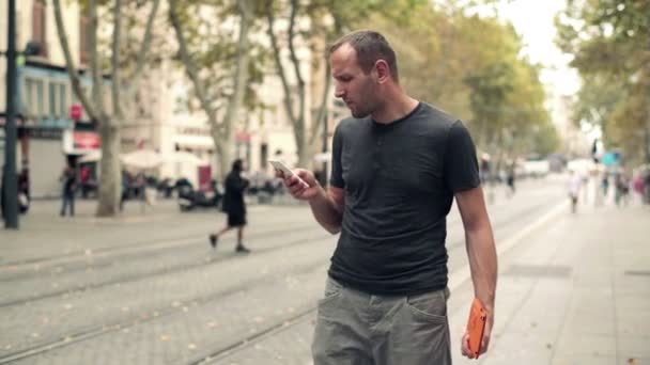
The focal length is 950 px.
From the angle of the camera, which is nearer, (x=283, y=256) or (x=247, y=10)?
(x=283, y=256)

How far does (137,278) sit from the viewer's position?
41.5 ft

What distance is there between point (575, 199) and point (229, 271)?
23.8 metres

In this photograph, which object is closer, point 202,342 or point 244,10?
point 202,342

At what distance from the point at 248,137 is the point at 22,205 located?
34.5 metres

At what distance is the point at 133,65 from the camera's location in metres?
44.4

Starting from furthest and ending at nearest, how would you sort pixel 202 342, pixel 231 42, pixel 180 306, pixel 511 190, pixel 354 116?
1. pixel 511 190
2. pixel 231 42
3. pixel 180 306
4. pixel 202 342
5. pixel 354 116

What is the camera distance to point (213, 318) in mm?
9328

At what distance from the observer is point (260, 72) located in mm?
38719

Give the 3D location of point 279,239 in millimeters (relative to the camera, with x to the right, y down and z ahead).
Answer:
(-980, 1234, 20406)

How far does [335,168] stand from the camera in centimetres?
362

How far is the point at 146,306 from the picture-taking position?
995 centimetres

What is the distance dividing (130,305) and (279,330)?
83.1 inches

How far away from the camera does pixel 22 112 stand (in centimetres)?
3975

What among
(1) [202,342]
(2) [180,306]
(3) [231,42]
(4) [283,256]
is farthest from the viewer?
(3) [231,42]

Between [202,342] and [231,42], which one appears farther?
[231,42]

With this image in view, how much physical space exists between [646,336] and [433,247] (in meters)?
5.58

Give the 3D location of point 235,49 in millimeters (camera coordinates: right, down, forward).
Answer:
(-3508, -5231, 37188)

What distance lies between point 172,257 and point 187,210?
56.3 ft

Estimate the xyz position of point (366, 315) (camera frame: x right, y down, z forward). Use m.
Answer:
(0.15, 0.47, 3.34)

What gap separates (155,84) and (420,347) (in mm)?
51860

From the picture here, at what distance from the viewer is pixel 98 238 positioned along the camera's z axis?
63.8ft

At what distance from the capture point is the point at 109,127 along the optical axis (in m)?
24.4
